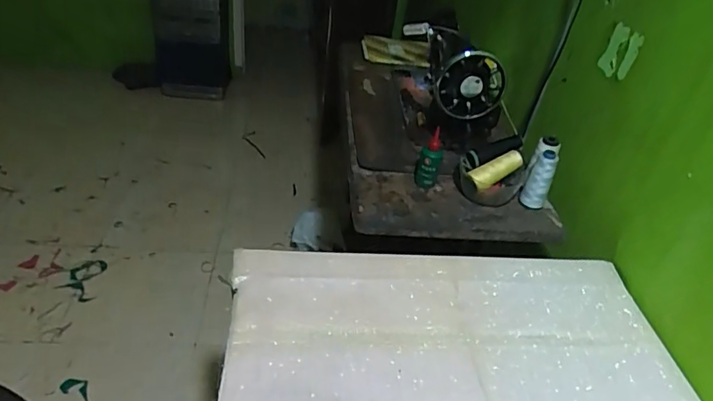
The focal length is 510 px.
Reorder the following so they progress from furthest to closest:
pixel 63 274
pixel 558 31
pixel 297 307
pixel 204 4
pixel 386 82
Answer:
1. pixel 204 4
2. pixel 63 274
3. pixel 386 82
4. pixel 558 31
5. pixel 297 307

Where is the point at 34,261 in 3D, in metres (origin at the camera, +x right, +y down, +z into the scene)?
(-1.038, 0.195, 1.645)

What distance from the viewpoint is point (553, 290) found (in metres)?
0.770

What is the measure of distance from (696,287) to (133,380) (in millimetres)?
1361

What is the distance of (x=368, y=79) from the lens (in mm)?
1195

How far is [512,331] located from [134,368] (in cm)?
115.6

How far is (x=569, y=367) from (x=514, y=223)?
0.933 feet

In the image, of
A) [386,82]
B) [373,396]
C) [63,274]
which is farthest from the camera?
[63,274]

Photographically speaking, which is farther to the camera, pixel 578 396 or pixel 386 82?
pixel 386 82

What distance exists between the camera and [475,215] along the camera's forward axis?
2.985 feet

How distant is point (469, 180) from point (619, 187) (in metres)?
0.243

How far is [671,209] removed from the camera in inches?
28.21

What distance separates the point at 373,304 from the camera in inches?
28.20

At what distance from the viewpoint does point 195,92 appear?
2538 mm

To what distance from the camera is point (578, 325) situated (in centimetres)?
72.6

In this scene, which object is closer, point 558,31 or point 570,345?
point 570,345

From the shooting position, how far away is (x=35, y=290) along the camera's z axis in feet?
5.125

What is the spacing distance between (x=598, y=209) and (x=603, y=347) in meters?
0.272

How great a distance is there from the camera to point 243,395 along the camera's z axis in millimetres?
587

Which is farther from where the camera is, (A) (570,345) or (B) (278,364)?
(A) (570,345)

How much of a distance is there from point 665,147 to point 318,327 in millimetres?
555

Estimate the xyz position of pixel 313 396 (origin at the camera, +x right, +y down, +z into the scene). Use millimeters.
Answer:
(-50, 230, 600)

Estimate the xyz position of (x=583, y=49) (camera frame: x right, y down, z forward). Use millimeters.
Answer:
(408, -272, 919)
